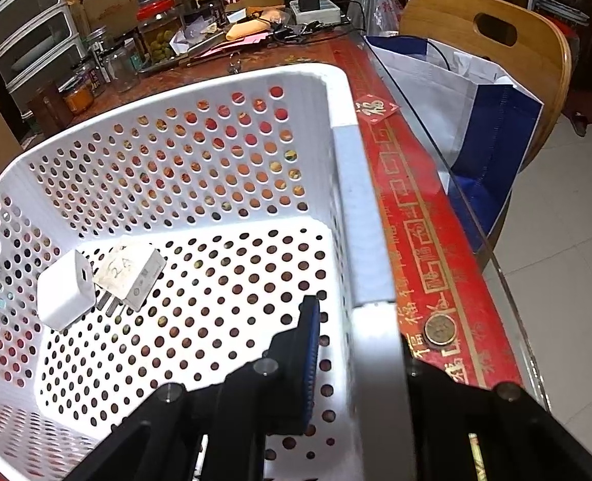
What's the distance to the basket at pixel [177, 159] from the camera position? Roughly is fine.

0.20 m

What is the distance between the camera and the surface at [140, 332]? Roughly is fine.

0.21 m

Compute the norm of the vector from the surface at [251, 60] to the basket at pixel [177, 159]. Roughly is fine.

0.42 m

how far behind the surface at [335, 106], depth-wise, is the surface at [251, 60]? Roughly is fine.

0.39 m

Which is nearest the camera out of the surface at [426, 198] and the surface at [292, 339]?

the surface at [292, 339]

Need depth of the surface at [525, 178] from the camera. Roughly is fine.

1.20 m

